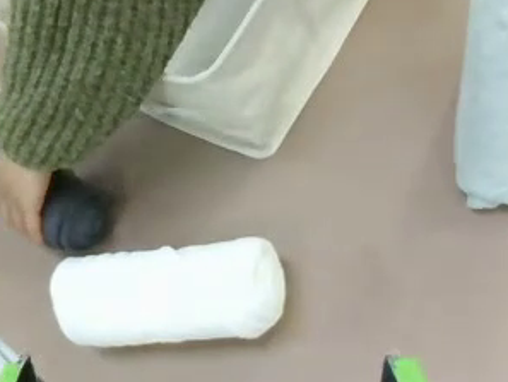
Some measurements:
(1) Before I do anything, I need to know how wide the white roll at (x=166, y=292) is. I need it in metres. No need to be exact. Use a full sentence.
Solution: The physical width of the white roll at (x=166, y=292) comes out to 0.09 m.
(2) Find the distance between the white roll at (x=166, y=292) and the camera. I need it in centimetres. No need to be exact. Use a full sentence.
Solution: The z-distance from the camera to the white roll at (x=166, y=292) is 52 cm.
